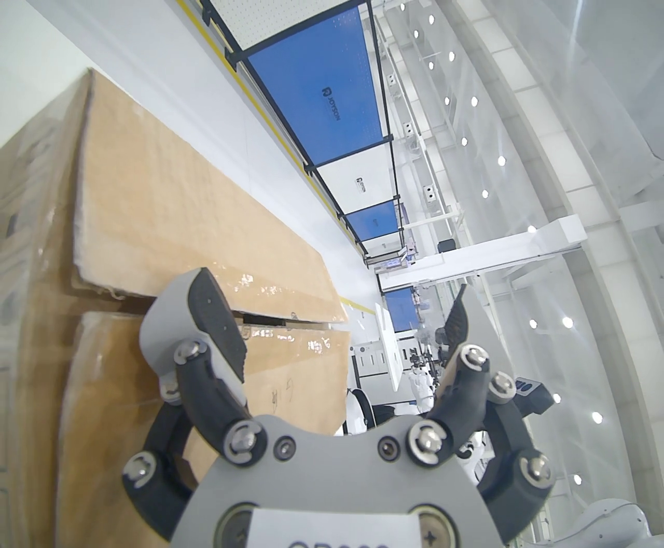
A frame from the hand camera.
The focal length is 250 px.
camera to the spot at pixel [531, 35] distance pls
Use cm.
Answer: 421.2 centimetres
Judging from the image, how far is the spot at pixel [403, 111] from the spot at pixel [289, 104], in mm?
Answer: 4434 millimetres
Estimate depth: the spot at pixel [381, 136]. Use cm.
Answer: 285.7 centimetres
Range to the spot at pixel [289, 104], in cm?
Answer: 234.4 centimetres
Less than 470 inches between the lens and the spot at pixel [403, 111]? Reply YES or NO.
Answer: YES
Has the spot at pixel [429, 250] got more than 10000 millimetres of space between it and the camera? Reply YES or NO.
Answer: NO
